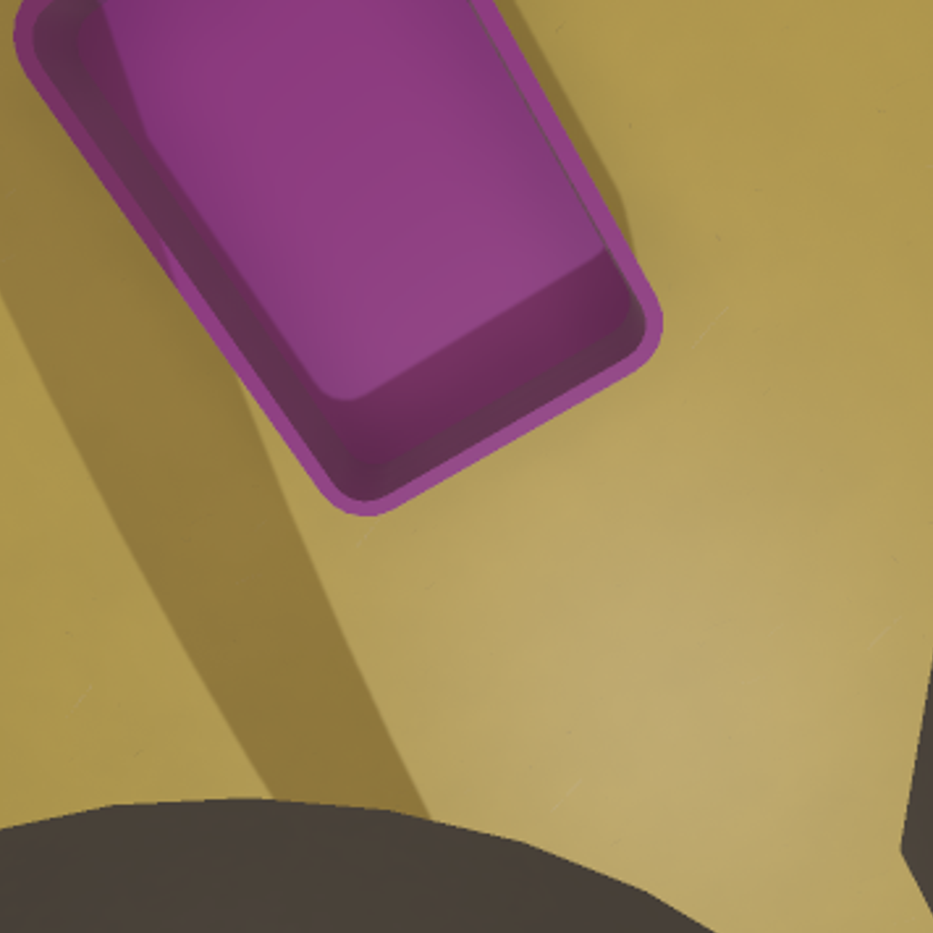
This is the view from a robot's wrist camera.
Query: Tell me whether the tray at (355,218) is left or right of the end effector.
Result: left
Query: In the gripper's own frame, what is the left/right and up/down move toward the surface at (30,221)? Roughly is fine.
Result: 18 centimetres left / 1 centimetre up
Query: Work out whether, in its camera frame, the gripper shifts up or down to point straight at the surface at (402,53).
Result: up
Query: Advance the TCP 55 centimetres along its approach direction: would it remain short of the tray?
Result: no
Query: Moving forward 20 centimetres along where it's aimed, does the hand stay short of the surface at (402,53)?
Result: yes
